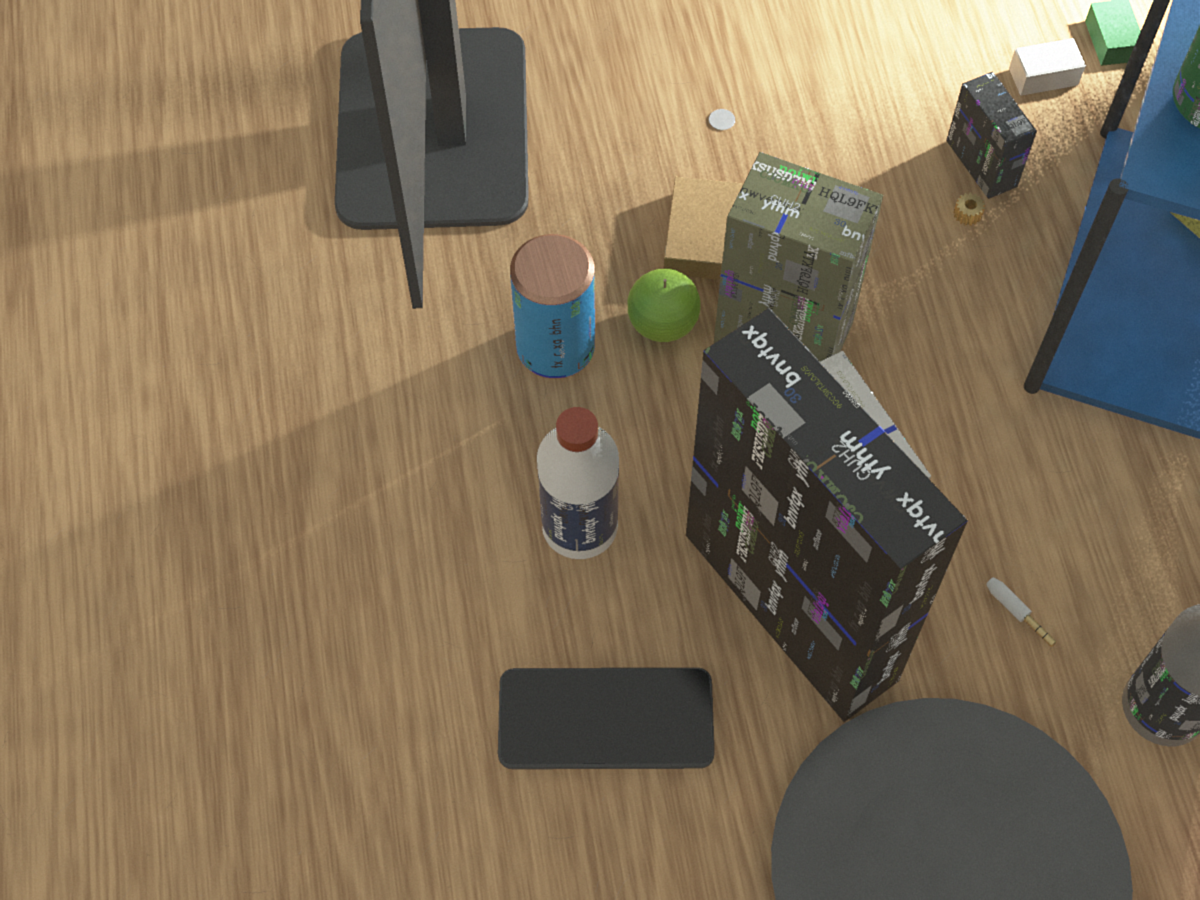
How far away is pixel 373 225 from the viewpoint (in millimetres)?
1505

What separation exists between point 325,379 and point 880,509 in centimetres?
55.8

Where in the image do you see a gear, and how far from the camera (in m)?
[969, 209], 1.503 m

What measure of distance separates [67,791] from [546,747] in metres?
0.35

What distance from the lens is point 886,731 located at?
1.28 metres

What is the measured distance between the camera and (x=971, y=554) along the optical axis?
4.481ft

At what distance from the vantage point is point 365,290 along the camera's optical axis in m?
1.48

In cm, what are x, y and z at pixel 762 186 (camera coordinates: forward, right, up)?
(130.7, 12.3, 19.9)

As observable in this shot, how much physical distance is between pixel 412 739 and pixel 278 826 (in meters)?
0.12

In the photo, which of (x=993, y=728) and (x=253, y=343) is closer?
(x=993, y=728)

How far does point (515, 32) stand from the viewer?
5.265 ft

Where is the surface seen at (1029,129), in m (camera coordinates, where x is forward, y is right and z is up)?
(1.461, 0.363, 0.271)

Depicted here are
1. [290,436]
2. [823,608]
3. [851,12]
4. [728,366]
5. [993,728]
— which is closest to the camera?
[728,366]

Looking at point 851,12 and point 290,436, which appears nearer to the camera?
point 290,436

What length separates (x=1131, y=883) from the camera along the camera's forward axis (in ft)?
4.03

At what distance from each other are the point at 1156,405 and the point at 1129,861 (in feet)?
1.26

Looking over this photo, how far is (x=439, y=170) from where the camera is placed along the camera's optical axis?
153.0 centimetres

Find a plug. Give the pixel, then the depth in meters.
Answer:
(1018, 608), 1.332 meters

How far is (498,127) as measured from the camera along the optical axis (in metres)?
1.55
